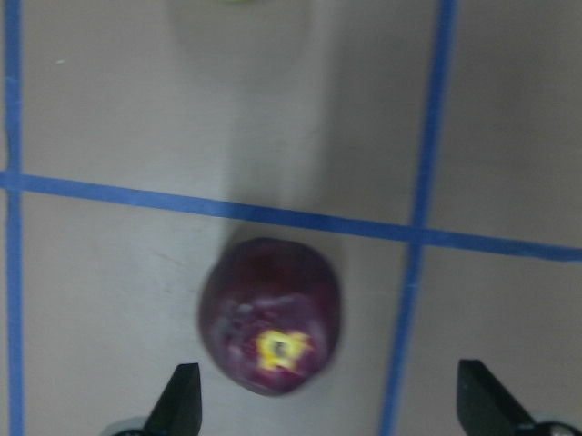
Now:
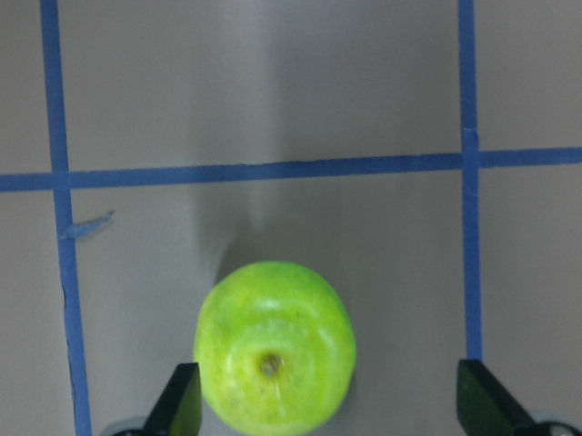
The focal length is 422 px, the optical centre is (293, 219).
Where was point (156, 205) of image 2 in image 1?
out of view
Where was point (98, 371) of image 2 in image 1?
out of view
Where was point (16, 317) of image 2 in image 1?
out of view
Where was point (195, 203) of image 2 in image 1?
out of view
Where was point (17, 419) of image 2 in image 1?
out of view
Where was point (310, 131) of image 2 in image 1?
out of view
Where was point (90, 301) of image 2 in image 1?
out of view
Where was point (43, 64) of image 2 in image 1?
out of view
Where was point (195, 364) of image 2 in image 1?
on the gripper
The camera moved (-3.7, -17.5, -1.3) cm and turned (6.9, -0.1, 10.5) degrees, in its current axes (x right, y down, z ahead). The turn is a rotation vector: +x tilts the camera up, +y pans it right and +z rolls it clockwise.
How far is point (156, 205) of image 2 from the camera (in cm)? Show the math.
In image 1: out of view, so can't triangulate
Estimated depth ~ 24.5 cm
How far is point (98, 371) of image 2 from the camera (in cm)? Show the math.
In image 1: out of view, so can't triangulate
Estimated depth ~ 25.0 cm
